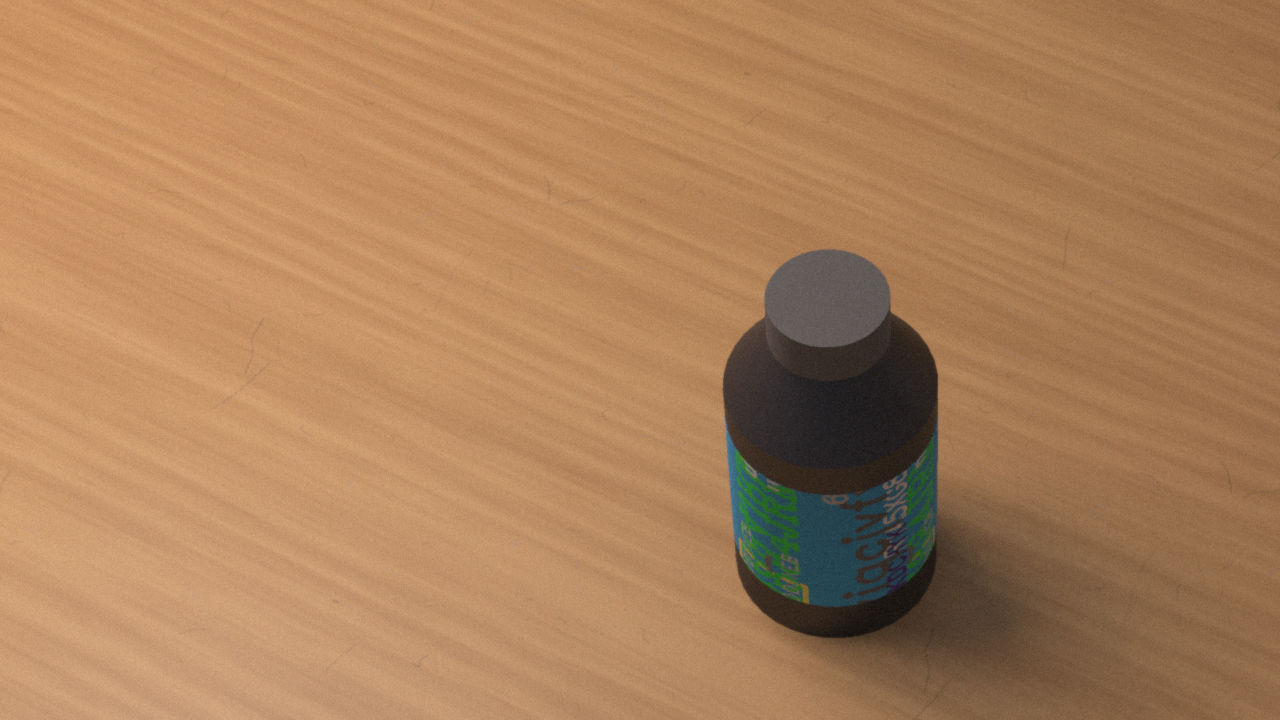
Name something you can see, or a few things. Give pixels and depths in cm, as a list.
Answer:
- bottle (832, 451): 76.4 cm

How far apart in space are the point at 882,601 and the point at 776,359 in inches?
3.42

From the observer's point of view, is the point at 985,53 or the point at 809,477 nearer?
the point at 809,477

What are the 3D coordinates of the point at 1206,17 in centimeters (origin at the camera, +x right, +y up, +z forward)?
(16.9, 10.2, 95.0)

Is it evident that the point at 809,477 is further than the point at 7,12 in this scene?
No

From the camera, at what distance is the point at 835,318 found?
2.465ft

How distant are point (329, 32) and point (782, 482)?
0.880 ft

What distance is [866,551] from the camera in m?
0.794

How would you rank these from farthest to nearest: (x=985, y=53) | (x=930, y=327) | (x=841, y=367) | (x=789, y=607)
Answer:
1. (x=985, y=53)
2. (x=930, y=327)
3. (x=789, y=607)
4. (x=841, y=367)

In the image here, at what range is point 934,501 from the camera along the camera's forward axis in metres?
0.807

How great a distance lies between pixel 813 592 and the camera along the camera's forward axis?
2.652 feet

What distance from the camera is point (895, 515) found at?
788 mm

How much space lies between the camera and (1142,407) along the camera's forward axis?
0.863 m

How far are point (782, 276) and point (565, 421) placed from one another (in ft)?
0.428

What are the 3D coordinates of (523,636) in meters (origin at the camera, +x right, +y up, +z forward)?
(-0.030, -0.072, 0.831)

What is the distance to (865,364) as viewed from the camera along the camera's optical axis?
75.6 centimetres

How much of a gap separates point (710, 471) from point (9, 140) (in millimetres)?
247

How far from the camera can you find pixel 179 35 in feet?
3.197
